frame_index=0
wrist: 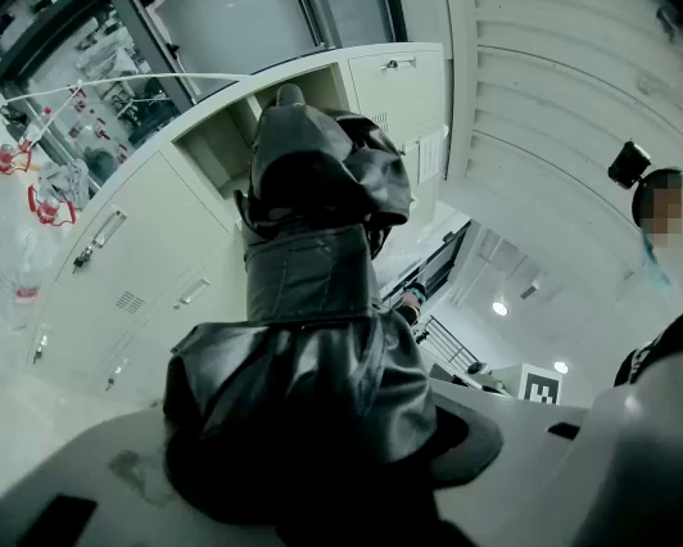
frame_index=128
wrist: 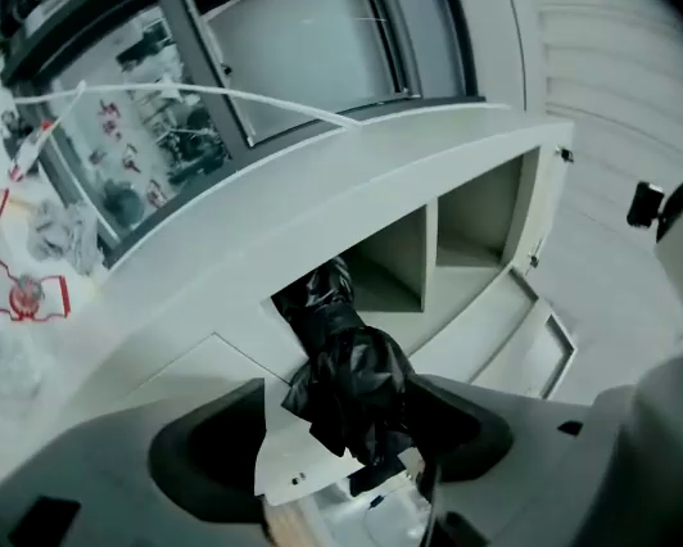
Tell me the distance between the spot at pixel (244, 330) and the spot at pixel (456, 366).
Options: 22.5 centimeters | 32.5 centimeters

32.5 centimeters

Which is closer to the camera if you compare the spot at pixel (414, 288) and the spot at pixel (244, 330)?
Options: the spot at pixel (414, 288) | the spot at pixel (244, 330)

the spot at pixel (244, 330)

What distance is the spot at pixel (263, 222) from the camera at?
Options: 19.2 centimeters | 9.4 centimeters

9.4 centimeters

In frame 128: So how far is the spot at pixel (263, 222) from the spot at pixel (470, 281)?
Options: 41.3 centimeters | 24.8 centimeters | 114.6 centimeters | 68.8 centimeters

41.3 centimeters

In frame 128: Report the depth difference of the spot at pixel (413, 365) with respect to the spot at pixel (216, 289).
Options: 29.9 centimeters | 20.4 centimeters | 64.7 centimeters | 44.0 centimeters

20.4 centimeters

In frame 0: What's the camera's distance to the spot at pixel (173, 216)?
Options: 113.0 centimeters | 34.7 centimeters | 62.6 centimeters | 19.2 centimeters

34.7 centimeters

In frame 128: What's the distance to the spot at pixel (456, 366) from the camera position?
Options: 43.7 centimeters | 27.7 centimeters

27.7 centimeters

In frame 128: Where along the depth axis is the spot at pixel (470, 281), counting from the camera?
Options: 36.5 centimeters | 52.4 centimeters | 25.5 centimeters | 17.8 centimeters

36.5 centimeters

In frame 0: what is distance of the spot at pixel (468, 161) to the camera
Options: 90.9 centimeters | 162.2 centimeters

162.2 centimeters

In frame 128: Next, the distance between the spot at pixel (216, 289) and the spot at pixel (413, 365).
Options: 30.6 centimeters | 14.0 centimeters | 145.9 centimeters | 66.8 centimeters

30.6 centimeters

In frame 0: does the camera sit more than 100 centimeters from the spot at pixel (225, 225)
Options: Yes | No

No

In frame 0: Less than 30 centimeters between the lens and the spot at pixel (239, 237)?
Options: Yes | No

No

